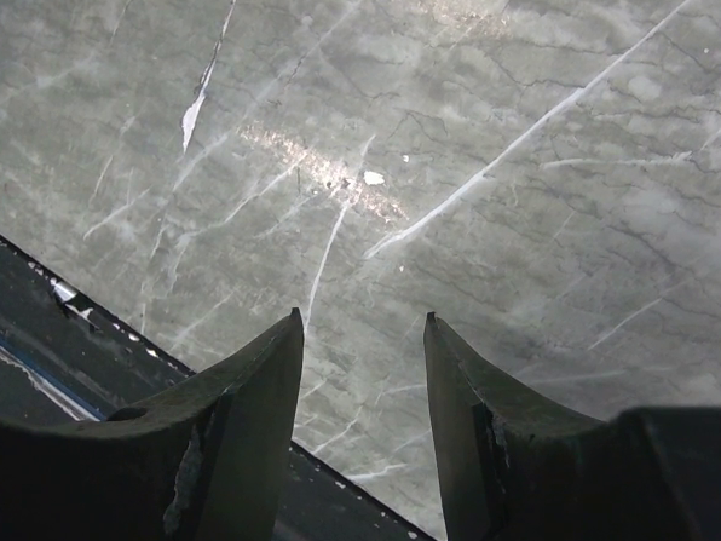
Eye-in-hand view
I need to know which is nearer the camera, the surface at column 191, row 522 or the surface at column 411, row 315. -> Pretty sure it's the surface at column 191, row 522.
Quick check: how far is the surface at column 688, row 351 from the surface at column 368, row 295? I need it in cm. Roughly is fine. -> The distance is about 12 centimeters.
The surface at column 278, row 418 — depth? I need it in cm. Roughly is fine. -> Somewhere near 12 centimeters.
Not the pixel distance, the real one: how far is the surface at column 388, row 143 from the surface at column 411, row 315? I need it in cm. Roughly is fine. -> About 7 centimeters, straight-line.
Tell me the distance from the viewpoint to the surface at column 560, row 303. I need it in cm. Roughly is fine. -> The surface at column 560, row 303 sits about 18 centimeters away.
